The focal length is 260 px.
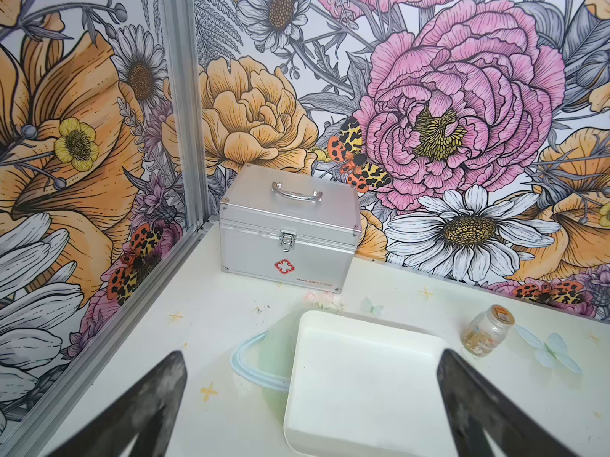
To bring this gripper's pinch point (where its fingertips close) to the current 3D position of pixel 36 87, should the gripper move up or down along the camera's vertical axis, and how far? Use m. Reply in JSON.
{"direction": "up", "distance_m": 0.191}

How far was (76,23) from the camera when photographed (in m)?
0.306

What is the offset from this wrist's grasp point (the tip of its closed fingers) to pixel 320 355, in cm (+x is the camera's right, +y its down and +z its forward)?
(2.3, 15.2, 33.9)

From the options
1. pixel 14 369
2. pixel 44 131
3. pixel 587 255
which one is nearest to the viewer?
pixel 44 131

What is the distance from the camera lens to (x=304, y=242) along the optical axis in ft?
1.538

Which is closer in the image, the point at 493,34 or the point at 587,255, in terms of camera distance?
the point at 493,34

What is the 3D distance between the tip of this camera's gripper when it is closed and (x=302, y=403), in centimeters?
34.3

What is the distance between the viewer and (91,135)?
357mm

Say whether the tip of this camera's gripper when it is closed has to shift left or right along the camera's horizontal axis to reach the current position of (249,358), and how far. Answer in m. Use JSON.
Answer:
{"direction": "left", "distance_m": 0.091}

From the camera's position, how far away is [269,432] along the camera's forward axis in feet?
1.156

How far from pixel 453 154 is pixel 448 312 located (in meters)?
0.311

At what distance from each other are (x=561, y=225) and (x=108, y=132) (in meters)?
0.836

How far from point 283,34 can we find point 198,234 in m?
0.447

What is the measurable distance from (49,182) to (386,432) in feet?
1.760

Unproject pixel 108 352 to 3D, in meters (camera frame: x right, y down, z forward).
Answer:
(-0.294, 0.175, 0.404)

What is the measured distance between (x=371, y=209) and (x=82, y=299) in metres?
0.545

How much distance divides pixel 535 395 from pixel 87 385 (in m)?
0.706

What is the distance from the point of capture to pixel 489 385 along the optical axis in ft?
0.243

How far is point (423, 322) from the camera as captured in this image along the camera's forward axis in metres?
0.517

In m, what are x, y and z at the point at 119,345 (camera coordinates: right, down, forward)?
(-0.283, 0.168, 0.411)

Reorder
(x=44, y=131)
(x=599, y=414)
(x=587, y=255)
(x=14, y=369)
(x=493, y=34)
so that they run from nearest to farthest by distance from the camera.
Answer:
1. (x=44, y=131)
2. (x=14, y=369)
3. (x=493, y=34)
4. (x=599, y=414)
5. (x=587, y=255)

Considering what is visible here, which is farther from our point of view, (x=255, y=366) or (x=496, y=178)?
(x=496, y=178)

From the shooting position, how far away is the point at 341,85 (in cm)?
46.2

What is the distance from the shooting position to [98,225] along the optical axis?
0.407 m

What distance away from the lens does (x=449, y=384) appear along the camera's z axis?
0.088 meters

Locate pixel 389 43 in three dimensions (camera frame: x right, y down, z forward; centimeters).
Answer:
(14.0, -28.7, 41.1)
